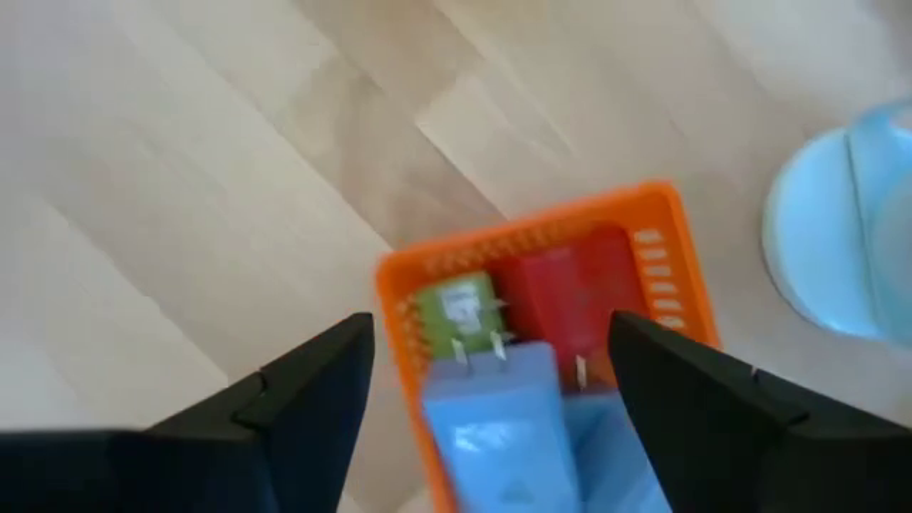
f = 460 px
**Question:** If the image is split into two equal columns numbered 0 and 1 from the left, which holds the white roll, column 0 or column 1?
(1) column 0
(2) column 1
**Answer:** 2

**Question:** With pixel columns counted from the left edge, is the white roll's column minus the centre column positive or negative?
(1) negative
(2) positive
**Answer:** 2

